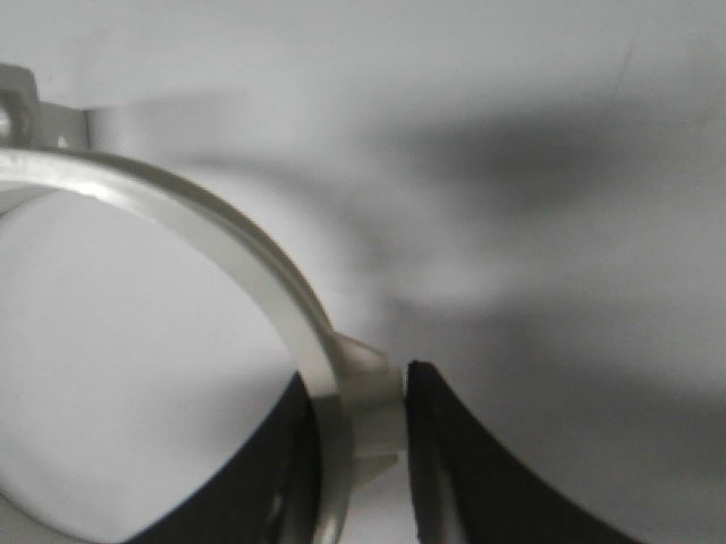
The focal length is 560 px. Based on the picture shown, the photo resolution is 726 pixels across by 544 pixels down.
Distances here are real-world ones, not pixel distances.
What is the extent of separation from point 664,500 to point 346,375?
0.348 feet

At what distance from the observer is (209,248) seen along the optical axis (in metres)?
0.095

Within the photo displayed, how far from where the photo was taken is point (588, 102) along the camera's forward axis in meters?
0.142

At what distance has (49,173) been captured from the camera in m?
0.093

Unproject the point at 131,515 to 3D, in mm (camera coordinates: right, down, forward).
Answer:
(-68, 76, 167)

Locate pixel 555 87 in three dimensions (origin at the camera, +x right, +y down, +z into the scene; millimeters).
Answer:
(50, -43, 142)

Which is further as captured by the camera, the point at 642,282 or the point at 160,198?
the point at 642,282

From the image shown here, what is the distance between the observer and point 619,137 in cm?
14.2

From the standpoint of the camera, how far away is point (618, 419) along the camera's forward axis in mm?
149

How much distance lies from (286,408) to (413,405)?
2.2 cm

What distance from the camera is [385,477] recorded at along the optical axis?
157mm

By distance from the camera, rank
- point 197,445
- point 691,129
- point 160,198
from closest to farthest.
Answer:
point 160,198 < point 691,129 < point 197,445

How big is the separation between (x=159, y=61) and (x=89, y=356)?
86mm

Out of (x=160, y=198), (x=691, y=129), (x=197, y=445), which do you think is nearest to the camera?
(x=160, y=198)

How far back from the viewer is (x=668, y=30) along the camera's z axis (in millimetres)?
138

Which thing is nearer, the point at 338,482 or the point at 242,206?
the point at 338,482

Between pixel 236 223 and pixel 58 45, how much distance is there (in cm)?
9.8

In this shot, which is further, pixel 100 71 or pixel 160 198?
pixel 100 71

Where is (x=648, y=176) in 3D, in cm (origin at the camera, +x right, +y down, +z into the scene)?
(7.3, -2.1, 14.2)

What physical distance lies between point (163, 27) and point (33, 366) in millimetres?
104

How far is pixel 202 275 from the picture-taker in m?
0.157

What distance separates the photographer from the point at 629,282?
5.72 inches

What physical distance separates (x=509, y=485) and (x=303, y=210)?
9.7 centimetres
